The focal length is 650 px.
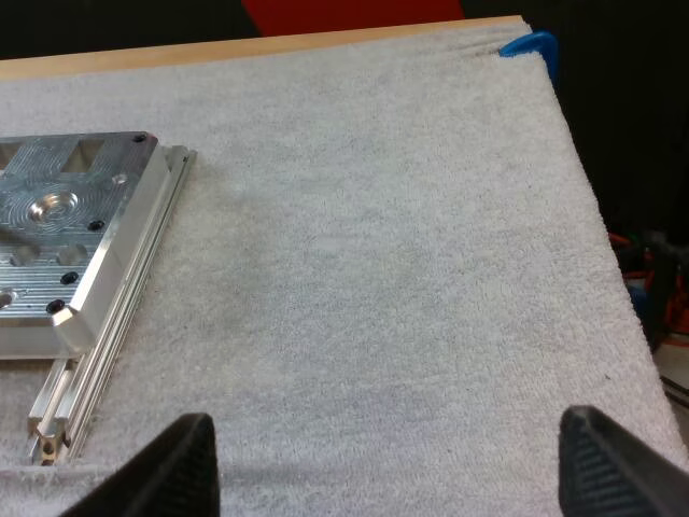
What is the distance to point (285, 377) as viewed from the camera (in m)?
0.39

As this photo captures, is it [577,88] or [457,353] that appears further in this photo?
[577,88]

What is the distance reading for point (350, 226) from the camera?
0.48 m

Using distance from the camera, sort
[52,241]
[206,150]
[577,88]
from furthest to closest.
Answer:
[577,88], [206,150], [52,241]

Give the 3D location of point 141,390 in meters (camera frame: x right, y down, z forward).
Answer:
(-0.127, 0.073, 0.397)

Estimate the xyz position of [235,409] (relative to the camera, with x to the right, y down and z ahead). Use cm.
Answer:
(-6.8, 8.2, 38.2)

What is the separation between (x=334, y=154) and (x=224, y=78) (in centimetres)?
17.8

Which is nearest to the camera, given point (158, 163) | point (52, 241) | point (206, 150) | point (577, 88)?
point (52, 241)

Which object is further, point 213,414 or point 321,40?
point 321,40

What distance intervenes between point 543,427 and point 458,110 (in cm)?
31.3

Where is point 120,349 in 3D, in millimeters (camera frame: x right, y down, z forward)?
(-147, 51, 419)

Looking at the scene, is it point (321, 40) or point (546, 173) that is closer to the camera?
point (546, 173)

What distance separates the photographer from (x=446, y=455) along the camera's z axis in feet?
1.15

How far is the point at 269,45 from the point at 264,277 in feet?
1.10

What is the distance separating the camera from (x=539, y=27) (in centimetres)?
99.4

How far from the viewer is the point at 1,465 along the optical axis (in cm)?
37.0

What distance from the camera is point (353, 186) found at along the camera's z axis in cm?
51.4

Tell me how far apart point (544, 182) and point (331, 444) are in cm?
26.5

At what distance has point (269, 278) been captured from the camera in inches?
17.83

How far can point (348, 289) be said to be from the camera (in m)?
0.44

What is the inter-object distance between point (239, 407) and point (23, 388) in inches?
5.47

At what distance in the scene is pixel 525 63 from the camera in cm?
62.1

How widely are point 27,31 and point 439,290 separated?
2.893ft
